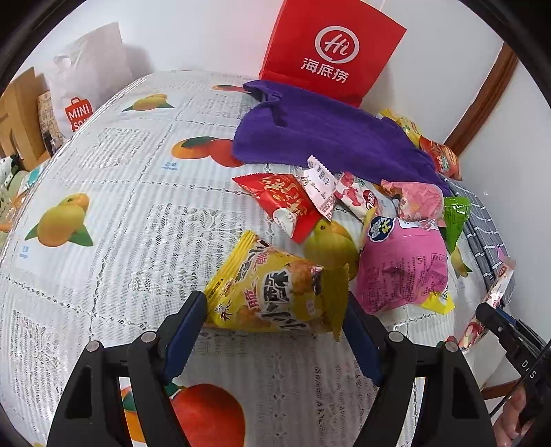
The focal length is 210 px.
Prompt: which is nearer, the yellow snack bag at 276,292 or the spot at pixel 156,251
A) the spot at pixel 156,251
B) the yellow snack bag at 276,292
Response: B

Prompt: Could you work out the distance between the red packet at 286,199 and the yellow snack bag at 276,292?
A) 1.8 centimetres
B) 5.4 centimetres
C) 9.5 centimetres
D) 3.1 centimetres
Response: C

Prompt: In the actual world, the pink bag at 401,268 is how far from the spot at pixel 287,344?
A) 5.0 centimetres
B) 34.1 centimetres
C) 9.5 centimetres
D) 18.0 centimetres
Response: C

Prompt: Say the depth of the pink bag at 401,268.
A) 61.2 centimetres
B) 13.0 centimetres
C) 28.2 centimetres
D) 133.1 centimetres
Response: B

